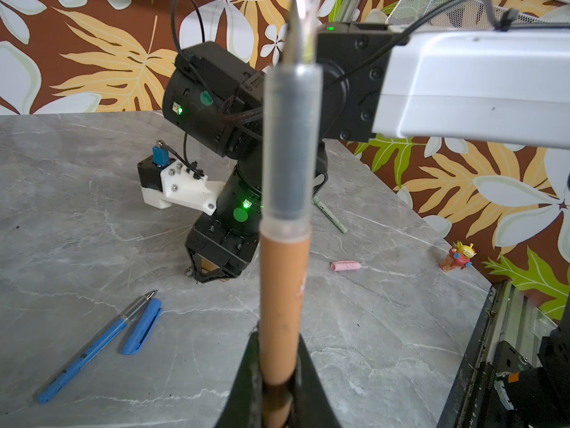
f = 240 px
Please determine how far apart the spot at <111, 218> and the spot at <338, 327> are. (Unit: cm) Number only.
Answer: 36
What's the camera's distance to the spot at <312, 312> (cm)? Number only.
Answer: 36
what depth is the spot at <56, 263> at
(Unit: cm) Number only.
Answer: 27
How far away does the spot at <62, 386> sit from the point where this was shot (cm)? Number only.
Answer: 21
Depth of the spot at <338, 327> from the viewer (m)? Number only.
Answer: 0.36
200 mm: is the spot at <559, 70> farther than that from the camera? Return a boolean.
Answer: False
